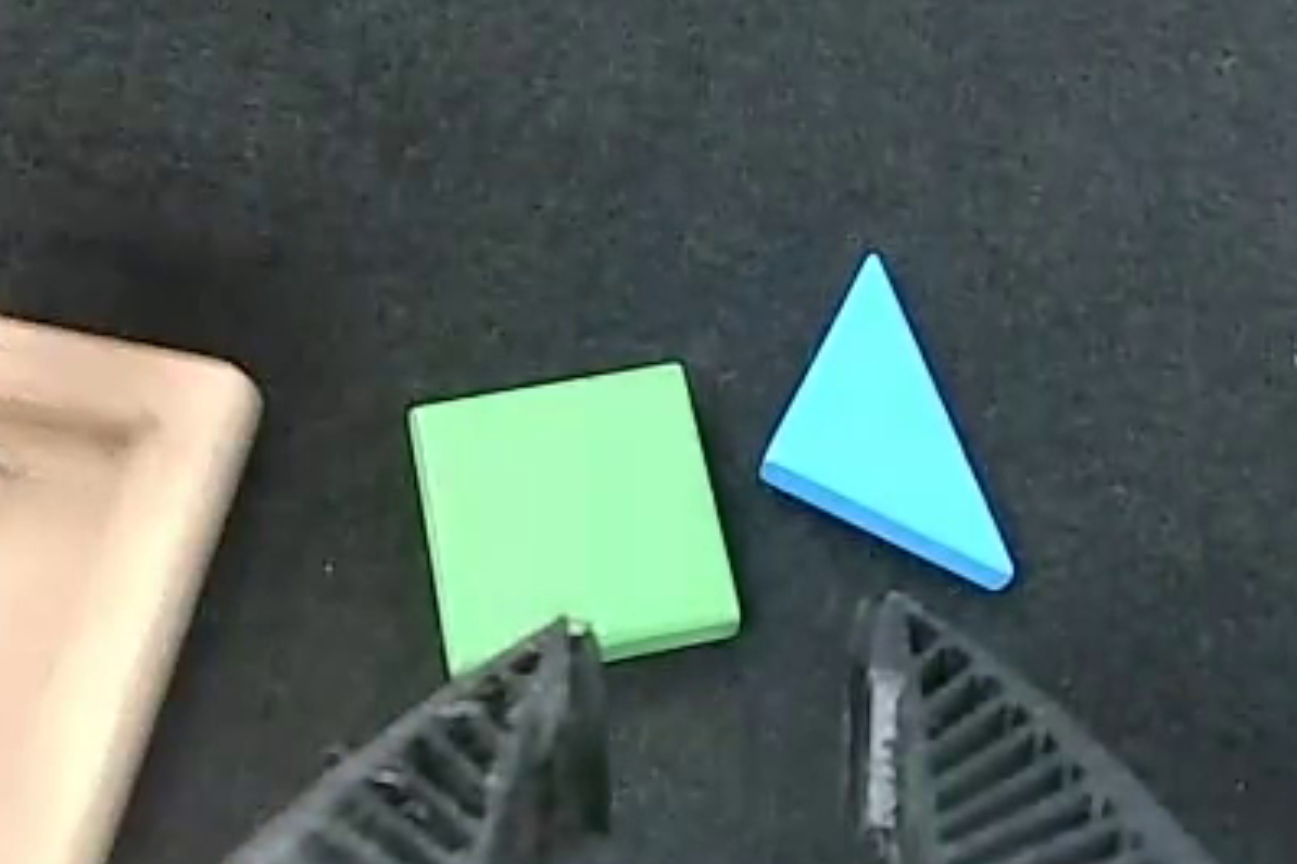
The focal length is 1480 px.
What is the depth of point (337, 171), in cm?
20.9
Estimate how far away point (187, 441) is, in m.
0.188
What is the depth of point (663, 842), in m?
0.176
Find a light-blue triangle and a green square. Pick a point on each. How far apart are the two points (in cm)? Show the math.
Light-blue triangle: at (865, 445), depth ≈ 18.8 cm
Green square: at (568, 506), depth ≈ 18.2 cm
Difference in the image plane ≈ 3.8 cm
Depth difference = 18.8 - 18.2 = 0.6 cm
Straight-line distance = sqrt(difference in the image plane^2 + depth difference^2) = sqrt(3.8^2 + 0.6^2) = 3.8 cm
